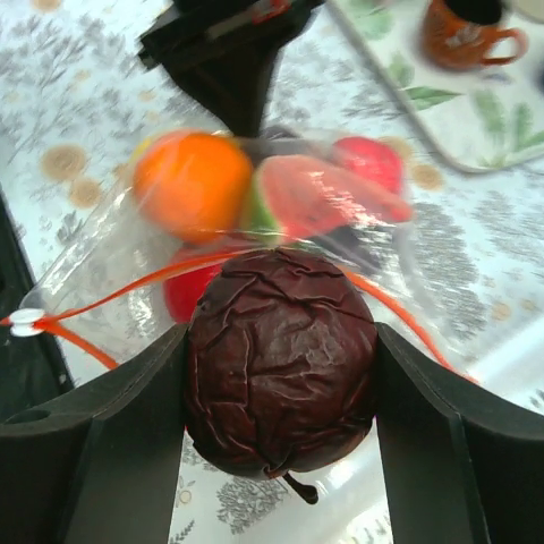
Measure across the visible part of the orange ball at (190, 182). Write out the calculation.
True span ≈ 6.5 cm
Opposite edges: (172, 232), (208, 133)
Span in the image = √((208 − 172)² + (232 − 133)²) = 105 px
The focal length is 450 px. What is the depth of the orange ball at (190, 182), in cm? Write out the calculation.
Depth = focal length × true span ÷ span in the image = 450 × 6.5 ÷ 105 = 27.9 cm
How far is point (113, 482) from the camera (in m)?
0.073
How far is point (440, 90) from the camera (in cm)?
46.5
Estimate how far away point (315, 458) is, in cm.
11.8
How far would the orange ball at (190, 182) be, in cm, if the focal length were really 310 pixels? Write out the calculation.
Depth = focal length × true span ÷ span in the image = 310 × 6.5 ÷ 105 = 19.2 cm
